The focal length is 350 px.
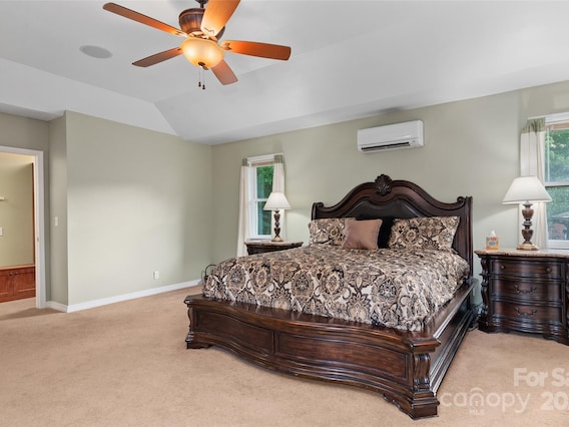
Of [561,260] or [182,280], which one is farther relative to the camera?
[182,280]

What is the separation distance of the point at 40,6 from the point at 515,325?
16.5 ft

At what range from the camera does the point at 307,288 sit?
2589 millimetres

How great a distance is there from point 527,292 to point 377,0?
9.60 feet

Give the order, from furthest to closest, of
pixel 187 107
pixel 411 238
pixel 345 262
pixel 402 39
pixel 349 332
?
pixel 187 107 > pixel 411 238 > pixel 402 39 > pixel 345 262 > pixel 349 332

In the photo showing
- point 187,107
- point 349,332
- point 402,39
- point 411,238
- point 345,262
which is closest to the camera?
point 349,332

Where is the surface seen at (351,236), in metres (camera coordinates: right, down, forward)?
(0.77, 0.26, 3.98)

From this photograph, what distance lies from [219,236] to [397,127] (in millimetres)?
3677

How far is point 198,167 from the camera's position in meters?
6.30

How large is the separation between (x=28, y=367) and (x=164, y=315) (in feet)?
4.99

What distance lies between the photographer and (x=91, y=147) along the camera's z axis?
4.85m

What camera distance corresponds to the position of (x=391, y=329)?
2159 millimetres

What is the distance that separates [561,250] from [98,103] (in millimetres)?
5765

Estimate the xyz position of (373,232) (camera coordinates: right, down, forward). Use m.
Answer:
(1.01, 0.21, 3.90)

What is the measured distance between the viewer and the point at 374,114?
4624 mm

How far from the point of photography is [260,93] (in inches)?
179

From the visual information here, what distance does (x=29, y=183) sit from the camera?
6057mm

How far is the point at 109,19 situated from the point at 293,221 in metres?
3.41

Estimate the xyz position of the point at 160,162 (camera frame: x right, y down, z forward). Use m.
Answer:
(-2.00, -0.82, 5.70)

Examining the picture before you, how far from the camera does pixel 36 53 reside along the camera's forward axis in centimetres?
371

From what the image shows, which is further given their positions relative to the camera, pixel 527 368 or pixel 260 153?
pixel 260 153

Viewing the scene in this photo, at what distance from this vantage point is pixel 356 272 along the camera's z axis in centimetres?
244

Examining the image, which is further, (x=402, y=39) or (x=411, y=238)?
(x=411, y=238)
